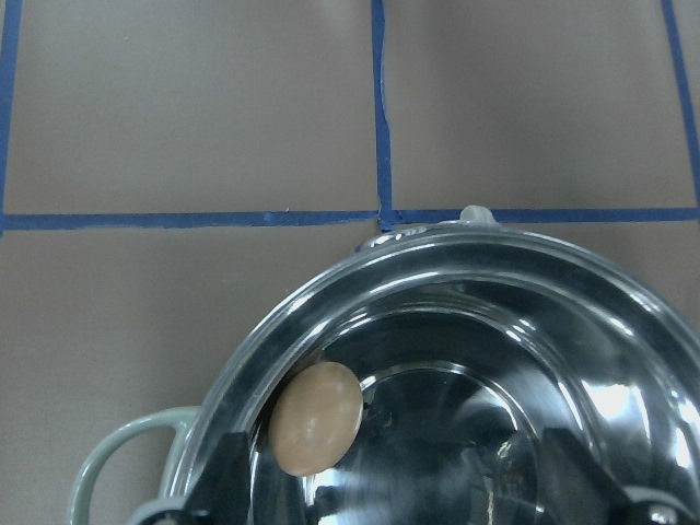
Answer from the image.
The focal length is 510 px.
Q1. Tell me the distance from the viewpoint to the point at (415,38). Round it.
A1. 37 cm from the camera.

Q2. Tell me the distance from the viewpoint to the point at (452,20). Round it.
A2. 37 cm from the camera.

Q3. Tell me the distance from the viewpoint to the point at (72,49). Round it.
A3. 33 cm from the camera.

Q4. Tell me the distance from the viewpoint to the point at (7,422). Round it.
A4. 29 cm from the camera.

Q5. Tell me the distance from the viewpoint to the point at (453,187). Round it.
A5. 35 cm from the camera.

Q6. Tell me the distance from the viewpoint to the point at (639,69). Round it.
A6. 38 cm from the camera.

